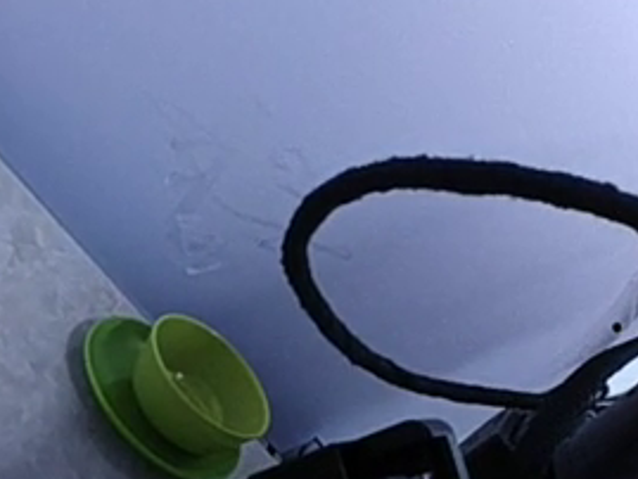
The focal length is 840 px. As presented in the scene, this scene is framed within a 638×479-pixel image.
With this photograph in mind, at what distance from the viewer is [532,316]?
726mm

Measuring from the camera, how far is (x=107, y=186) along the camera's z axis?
2.564 feet

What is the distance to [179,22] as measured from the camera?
0.74 m

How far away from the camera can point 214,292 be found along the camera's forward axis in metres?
0.78

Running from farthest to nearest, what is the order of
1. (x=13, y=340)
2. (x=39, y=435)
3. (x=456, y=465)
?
(x=13, y=340)
(x=39, y=435)
(x=456, y=465)

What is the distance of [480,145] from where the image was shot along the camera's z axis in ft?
2.35

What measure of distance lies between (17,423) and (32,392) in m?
0.04

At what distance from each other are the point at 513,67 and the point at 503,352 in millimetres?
248

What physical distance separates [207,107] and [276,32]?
94 millimetres

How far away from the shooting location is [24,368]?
0.53 m

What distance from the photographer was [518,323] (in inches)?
28.77

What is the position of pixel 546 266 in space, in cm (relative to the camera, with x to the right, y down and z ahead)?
(19.9, 2.0, 71.7)

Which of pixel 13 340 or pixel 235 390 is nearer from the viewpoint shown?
pixel 13 340

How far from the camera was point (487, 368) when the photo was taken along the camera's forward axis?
743mm

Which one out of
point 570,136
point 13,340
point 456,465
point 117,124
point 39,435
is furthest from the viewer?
point 117,124

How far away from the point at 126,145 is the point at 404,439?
0.64 meters

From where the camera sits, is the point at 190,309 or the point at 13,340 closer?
the point at 13,340

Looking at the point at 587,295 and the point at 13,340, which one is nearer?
the point at 13,340

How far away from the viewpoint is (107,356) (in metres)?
0.59

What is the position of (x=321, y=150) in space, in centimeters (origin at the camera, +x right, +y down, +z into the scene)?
(0.3, -7.8, 74.1)

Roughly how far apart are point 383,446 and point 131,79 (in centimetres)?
64.2

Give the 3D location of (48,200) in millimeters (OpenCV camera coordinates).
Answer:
(-264, -42, 795)

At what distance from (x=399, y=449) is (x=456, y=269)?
1.853 feet
